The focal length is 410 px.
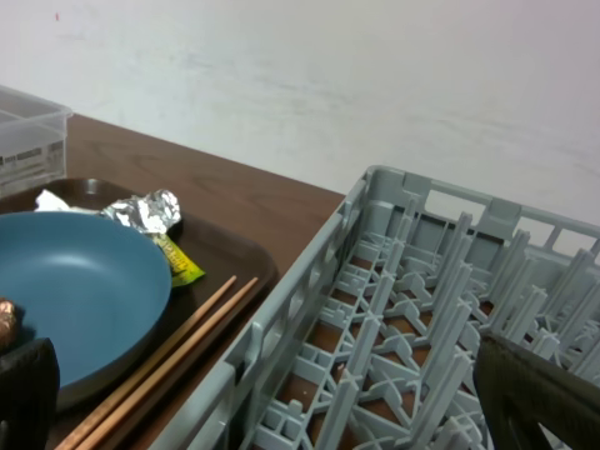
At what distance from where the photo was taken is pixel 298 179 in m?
0.66

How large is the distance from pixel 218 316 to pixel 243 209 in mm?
221

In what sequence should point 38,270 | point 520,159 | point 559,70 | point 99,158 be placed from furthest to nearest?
point 99,158 → point 520,159 → point 559,70 → point 38,270

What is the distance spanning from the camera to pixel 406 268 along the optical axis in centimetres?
46.8

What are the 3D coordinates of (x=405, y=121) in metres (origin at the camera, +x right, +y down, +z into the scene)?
(0.145, -0.143, 0.572)

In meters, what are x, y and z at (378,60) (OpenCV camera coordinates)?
(0.104, -0.221, 0.551)

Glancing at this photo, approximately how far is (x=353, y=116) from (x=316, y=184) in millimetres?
119

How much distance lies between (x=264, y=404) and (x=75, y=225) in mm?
234

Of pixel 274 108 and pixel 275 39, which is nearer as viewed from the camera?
pixel 275 39

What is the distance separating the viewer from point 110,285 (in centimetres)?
34.1

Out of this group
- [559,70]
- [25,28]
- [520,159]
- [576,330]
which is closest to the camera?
[576,330]

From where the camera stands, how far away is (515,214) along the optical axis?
0.45 metres

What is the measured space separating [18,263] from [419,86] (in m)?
0.51

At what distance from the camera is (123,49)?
2.172 feet

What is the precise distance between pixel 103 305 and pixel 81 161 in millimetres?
332

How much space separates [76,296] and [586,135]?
0.59m

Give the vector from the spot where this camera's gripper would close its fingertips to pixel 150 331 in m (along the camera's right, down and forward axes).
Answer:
(-0.092, 0.037, 0.168)

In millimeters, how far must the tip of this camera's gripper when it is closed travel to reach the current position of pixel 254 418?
175

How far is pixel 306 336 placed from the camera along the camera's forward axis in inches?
13.08

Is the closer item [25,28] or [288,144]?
[288,144]

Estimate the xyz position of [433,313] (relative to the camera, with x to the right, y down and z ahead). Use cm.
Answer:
(12.9, 8.6, 40.6)

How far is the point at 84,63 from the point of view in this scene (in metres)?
0.70

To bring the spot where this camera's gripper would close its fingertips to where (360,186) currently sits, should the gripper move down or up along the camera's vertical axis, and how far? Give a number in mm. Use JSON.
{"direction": "up", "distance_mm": 73}

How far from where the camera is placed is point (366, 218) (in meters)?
0.49

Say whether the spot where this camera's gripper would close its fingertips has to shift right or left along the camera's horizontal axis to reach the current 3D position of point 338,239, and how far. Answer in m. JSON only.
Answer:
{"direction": "right", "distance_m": 0.041}

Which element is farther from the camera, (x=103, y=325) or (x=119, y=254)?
(x=119, y=254)

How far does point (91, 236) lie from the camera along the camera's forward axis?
355 mm
